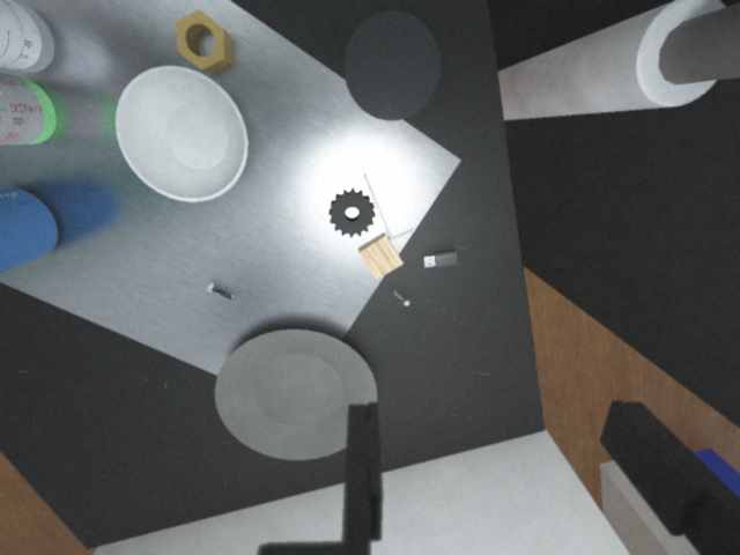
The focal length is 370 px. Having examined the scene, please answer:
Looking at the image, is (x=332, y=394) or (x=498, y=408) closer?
(x=332, y=394)

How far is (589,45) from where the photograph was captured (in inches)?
16.37

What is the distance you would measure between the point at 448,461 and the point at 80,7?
663 millimetres

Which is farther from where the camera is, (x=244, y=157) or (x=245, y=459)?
(x=245, y=459)

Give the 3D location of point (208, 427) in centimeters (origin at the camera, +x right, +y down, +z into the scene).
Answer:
(-21.1, 19.6, 48.5)

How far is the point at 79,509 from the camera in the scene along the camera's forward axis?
0.523 meters

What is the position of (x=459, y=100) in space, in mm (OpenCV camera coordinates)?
(87, -172, 360)

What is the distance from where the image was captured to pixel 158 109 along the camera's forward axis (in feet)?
1.112

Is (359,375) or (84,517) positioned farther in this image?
(84,517)

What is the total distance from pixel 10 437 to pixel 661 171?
0.894 metres

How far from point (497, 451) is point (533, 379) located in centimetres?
13.5

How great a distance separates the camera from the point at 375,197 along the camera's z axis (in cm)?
38.5

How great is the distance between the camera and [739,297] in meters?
0.414

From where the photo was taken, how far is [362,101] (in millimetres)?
351

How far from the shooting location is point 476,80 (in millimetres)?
355

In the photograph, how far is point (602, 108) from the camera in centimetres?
42.8

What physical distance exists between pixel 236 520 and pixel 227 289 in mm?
382
